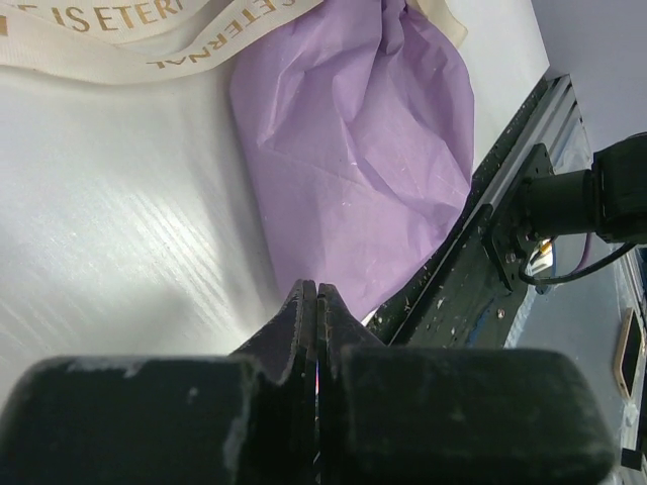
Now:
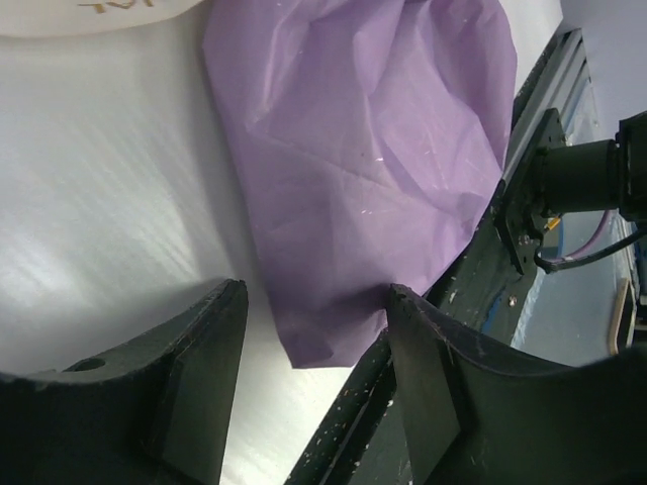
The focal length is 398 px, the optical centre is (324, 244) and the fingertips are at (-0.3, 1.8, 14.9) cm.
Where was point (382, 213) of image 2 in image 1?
[359, 206]
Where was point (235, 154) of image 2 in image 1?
[249, 164]
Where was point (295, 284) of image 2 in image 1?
[294, 263]
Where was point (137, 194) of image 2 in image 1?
[178, 194]
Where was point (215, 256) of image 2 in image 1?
[233, 244]
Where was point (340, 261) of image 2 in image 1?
[327, 246]
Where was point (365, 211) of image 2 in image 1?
[345, 203]
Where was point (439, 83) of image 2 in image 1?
[409, 115]
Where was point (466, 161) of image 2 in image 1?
[438, 177]
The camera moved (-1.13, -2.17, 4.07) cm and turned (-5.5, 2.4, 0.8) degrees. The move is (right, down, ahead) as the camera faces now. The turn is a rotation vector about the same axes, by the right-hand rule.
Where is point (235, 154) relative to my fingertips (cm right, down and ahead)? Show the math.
Same point in image 1: (249, 164)
Lens distortion: small
Without the rotation = (249, 164) rotated by (5.5, -2.4, -0.8) degrees = (228, 124)
Disparity in y = 124 − 154 = -30 px
Pixels from centre = 124 − 244 = -120 px
Depth = (focal length × move down − pixels from centre × move ahead) ÷ disparity = (398 × (-2.17) − (-120) × 4.07) ÷ (-30) = (-863.66 − (-488.4)) ÷ (-30) = -375.26 ÷ (-30) = 12.5 cm
Right of the camera = (x − centre x) × depth ÷ focal length = (235 − 324) × 12.5 ÷ 398 = -2.8 cm
Down from the camera = (y − centre y) × depth ÷ focal length = (154 − 244) × 12.5 ÷ 398 = -2.8 cm
From the fingertips = (right, down, depth) − fingertips = (-2.8, -2.8, 12.5) − (-0.3, 1.8, 14.9) = (-2.5, -4.6, -2.4) cm
Between the fingers? no
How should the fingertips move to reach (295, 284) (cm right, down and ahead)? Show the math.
Same point in image 1: (294, 263)
Lens distortion: small
Without the rotation = (294, 263) rotated by (5.5, -2.4, -0.8) degrees = (277, 225)
Disparity in y = 225 − 284 = -59 px
Pixels from centre = 225 − 244 = -19 px
Depth = (focal length × move down − pixels from centre × move ahead) ÷ disparity = (398 × (-2.17) − (-19) × 4.07) ÷ (-59) = (-863.66 − (-77.33)) ÷ (-59) = -786.33 ÷ (-59) = 13.3 cm
Right of the camera = (x − centre x) × depth ÷ focal length = (295 − 324) × 13.3 ÷ 398 = -1.0 cm
Down from the camera = (y − centre y) × depth ÷ focal length = (284 − 244) × 13.3 ÷ 398 = 1.3 cm
From the fingertips = (right, down, depth) − fingertips = (-1.0, 1.3, 13.3) − (-0.3, 1.8, 14.9) = (-0.7, -0.5, -1.6) cm
Between the fingers? maybe
